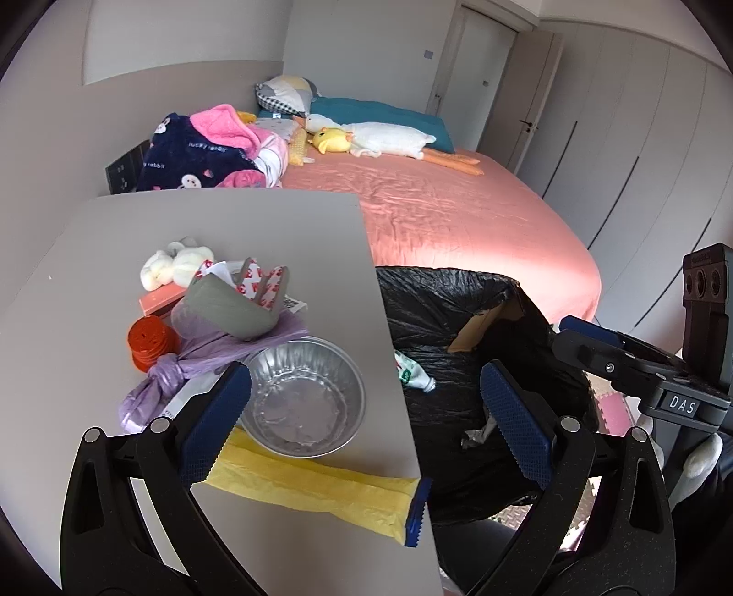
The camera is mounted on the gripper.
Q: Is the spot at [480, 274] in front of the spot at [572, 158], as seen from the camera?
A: yes
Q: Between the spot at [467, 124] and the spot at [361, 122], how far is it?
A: 9.6ft
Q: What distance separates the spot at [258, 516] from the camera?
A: 0.4ft
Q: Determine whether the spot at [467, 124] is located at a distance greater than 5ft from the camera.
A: yes
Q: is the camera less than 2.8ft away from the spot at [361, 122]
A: no
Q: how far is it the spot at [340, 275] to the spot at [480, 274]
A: 1.0ft
